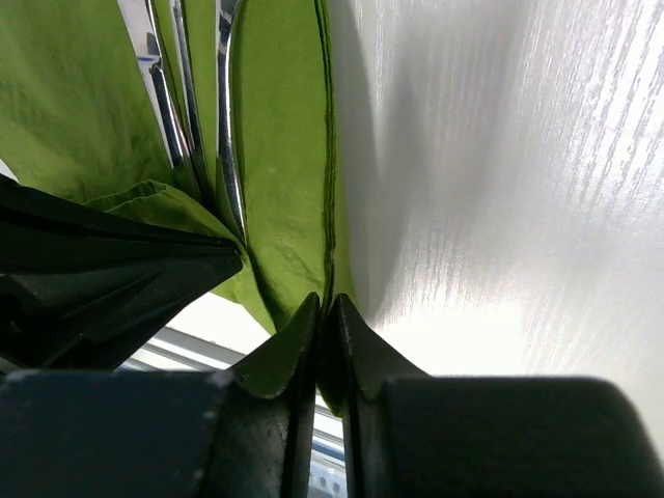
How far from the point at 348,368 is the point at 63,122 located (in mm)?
180

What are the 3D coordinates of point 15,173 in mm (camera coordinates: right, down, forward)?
(-167, -39, 210)

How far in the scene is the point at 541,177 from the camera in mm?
118

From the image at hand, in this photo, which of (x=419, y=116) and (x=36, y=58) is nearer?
(x=419, y=116)

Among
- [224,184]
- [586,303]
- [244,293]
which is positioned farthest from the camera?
[244,293]

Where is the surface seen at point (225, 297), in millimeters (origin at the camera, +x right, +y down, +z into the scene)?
(-55, 25, 208)

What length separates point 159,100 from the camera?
0.495 ft

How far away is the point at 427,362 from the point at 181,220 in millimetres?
126

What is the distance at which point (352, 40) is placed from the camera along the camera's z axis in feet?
0.38

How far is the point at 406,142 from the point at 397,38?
0.03 metres

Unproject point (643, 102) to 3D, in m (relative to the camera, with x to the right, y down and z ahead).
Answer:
(0.076, -0.036, 0.098)

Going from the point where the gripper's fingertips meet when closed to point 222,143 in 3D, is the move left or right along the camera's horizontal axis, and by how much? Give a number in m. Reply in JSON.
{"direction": "left", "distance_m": 0.038}

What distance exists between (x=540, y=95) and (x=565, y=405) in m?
0.10

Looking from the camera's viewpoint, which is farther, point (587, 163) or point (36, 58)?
point (36, 58)

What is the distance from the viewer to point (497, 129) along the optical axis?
0.12 meters

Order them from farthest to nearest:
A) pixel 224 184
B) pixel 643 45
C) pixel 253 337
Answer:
1. pixel 253 337
2. pixel 224 184
3. pixel 643 45

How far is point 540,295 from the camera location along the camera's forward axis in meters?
0.14

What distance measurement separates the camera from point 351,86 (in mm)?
124

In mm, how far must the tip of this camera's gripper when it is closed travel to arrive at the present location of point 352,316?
36

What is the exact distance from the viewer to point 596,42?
0.313ft

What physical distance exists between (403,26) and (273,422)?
4.12 inches

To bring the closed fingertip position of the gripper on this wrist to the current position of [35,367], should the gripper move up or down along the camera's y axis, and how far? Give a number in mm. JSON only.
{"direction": "down", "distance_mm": 20}

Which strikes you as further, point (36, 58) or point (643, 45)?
point (36, 58)

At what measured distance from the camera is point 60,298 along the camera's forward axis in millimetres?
133

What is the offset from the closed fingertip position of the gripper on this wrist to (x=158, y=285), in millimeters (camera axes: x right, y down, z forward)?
(-65, -4, 6)

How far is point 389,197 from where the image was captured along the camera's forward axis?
142 millimetres

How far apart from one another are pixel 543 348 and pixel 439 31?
12.0 cm
